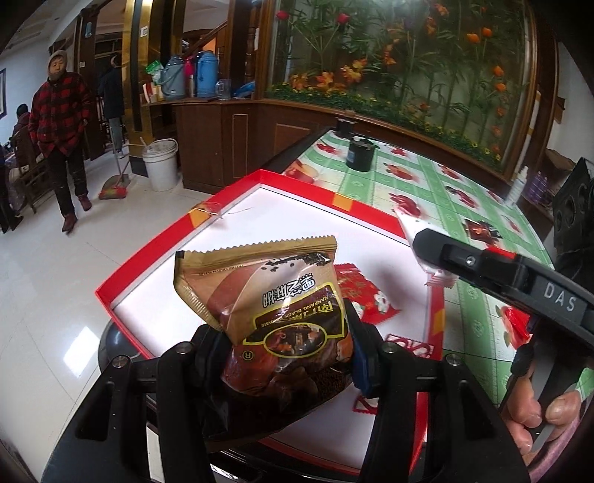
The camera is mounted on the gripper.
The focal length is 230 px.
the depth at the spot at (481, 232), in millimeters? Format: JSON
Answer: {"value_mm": 318}
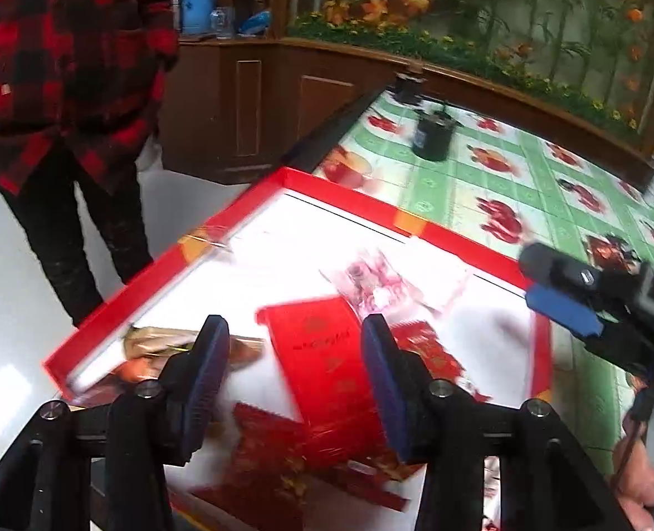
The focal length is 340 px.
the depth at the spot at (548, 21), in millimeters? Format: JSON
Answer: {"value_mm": 907}
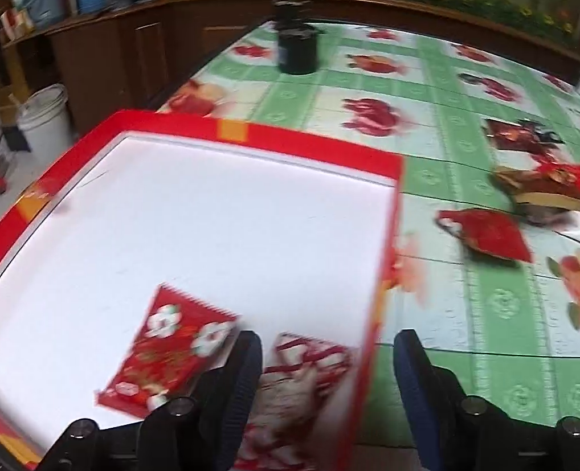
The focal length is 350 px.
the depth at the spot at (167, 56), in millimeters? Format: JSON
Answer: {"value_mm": 1335}
